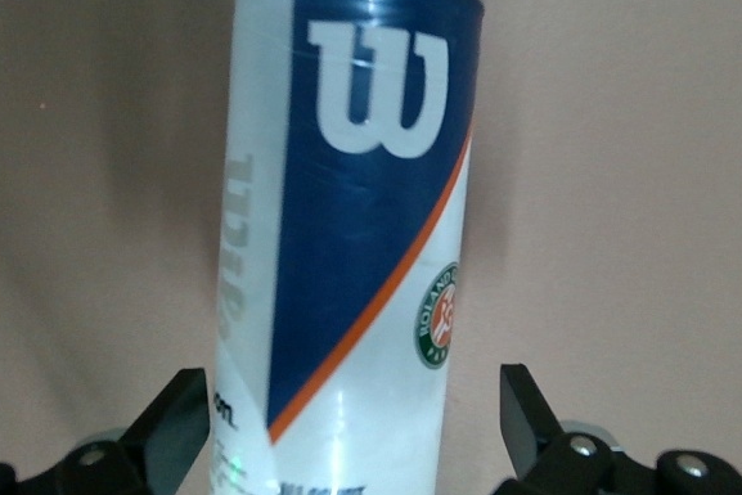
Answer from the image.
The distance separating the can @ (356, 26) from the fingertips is 112mm.
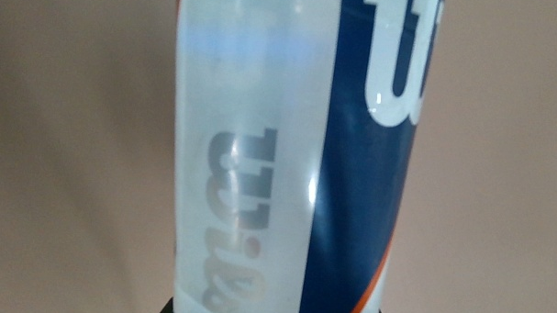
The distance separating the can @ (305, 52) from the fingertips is 121mm.
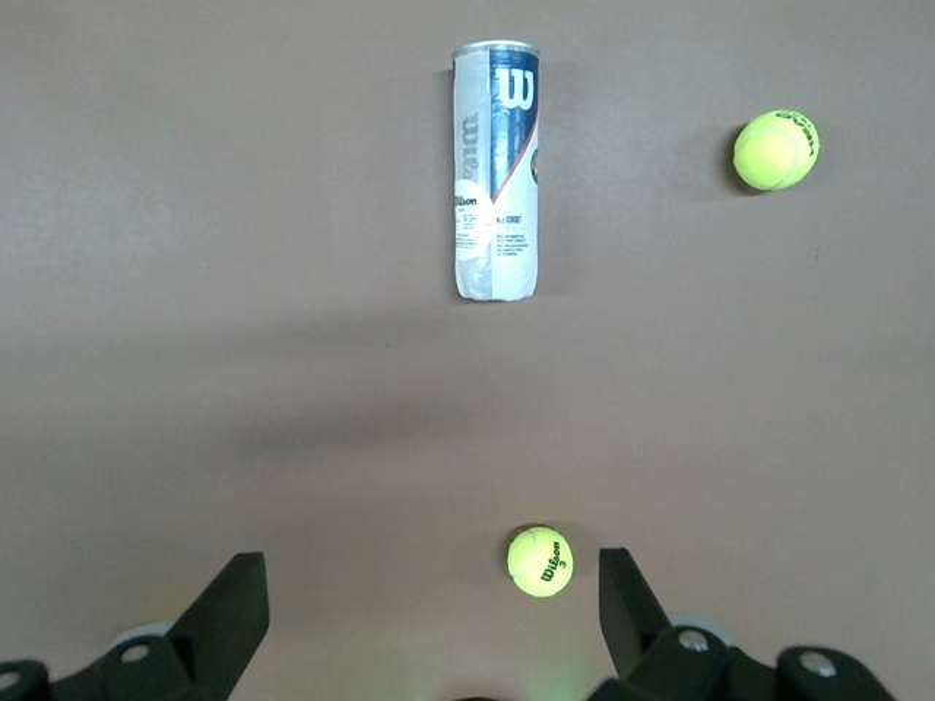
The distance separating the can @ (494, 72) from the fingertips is 404mm.
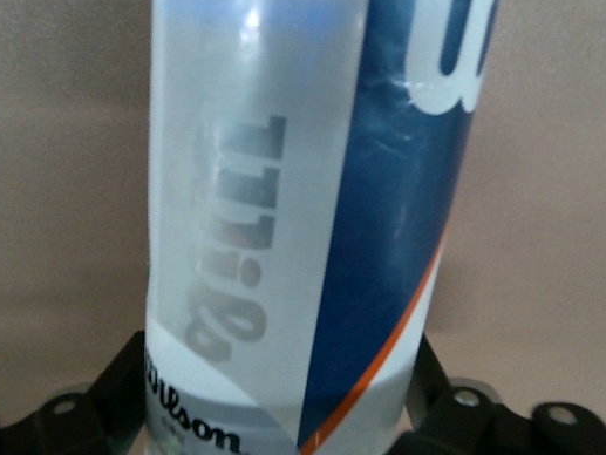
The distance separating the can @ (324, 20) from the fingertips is 116mm.
